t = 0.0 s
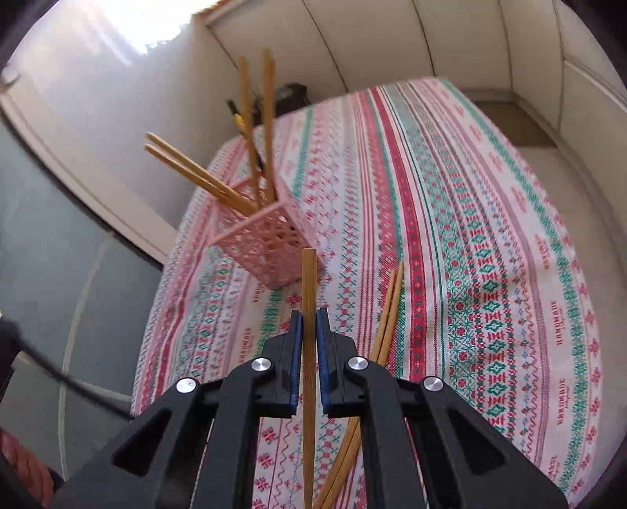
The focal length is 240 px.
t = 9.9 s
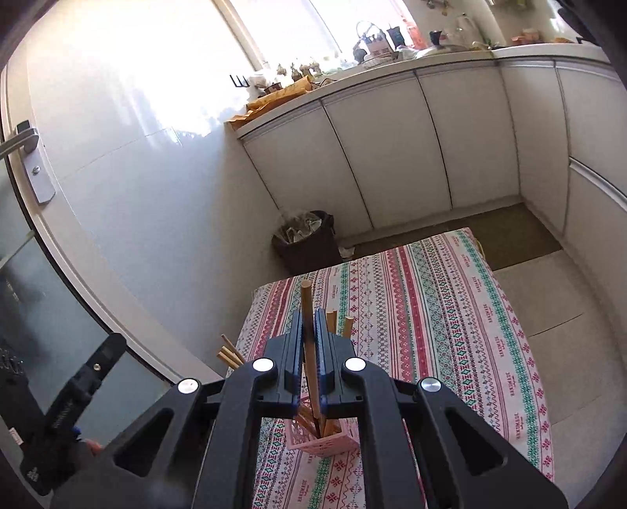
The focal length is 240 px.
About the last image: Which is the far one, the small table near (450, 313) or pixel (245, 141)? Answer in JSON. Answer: {"answer": "pixel (245, 141)"}
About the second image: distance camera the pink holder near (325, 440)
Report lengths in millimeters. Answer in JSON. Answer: {"answer_mm": 224}
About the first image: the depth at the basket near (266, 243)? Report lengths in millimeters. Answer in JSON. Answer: {"answer_mm": 223}
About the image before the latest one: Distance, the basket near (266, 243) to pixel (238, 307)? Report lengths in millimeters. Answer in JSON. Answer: {"answer_mm": 102}
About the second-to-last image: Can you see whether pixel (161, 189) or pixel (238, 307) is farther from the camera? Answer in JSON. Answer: {"answer": "pixel (161, 189)"}
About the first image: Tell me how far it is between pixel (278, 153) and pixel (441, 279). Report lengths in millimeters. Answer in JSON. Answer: {"answer_mm": 369}
